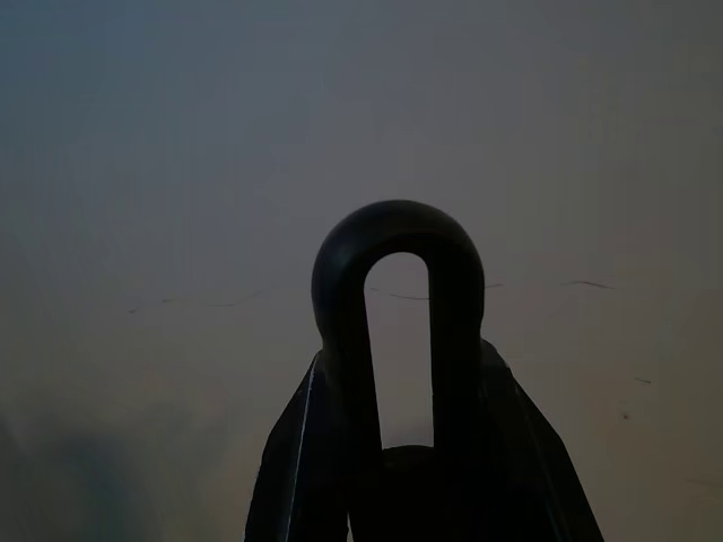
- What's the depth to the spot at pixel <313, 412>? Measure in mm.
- 74 mm
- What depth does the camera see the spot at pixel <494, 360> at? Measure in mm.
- 83 mm
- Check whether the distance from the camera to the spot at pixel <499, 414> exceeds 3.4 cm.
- yes
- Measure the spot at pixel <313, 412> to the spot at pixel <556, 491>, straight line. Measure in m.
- 0.037 m
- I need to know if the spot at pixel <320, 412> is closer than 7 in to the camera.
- yes
